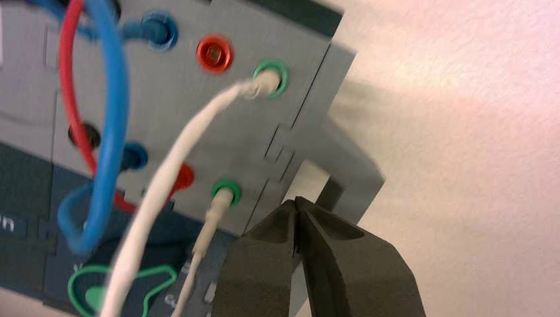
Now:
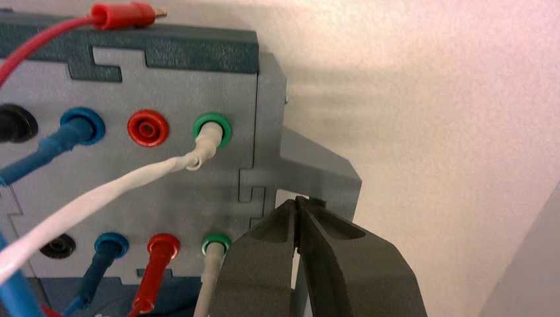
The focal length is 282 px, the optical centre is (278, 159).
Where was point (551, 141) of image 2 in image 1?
out of view
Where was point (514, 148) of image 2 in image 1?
out of view
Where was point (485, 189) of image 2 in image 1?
out of view
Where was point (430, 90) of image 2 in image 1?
out of view
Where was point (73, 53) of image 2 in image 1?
out of view
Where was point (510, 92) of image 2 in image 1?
out of view
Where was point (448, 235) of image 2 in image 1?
out of view
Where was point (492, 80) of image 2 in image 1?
out of view
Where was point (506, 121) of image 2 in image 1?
out of view
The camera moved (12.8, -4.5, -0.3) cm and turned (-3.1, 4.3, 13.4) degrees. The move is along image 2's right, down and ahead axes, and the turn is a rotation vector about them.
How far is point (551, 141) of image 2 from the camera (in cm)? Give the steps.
Same point in image 1: out of view, so can't triangulate
Depth ≈ 21.2 cm
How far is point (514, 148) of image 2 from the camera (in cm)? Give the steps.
Same point in image 1: out of view, so can't triangulate
Depth ≈ 21.2 cm
